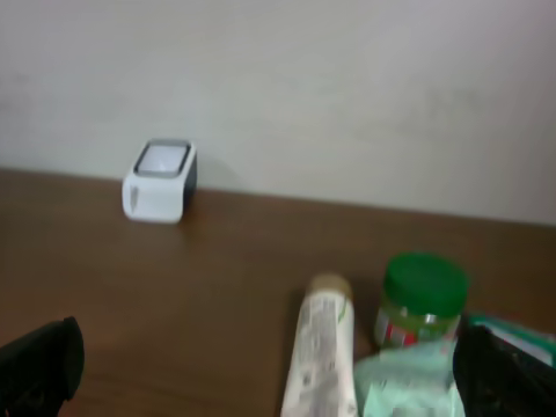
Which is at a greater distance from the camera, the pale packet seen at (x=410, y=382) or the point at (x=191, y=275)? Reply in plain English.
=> The point at (x=191, y=275) is further.
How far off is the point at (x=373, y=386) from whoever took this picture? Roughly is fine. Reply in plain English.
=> Approximately 25cm.
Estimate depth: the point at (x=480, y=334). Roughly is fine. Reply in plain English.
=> Approximately 9cm.
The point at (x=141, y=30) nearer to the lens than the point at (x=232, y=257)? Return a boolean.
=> false
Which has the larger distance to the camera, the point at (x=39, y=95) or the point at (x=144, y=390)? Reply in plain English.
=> The point at (x=39, y=95) lies farther out.
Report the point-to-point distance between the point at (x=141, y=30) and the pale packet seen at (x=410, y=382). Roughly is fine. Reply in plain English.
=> Estimated: 59cm.
